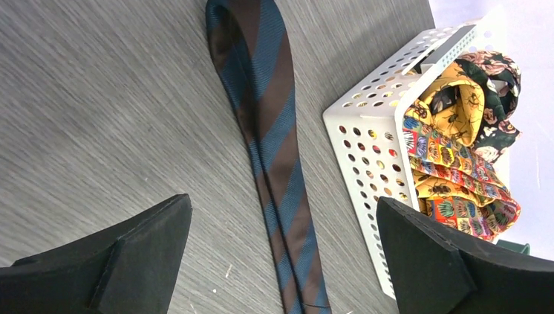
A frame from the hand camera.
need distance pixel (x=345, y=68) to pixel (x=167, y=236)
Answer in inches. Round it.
9
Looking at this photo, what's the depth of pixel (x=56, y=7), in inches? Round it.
6
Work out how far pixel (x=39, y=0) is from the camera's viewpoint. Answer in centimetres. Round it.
16
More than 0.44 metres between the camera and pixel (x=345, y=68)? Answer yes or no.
No
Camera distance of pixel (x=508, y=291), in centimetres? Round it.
6
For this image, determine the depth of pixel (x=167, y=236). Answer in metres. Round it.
0.12
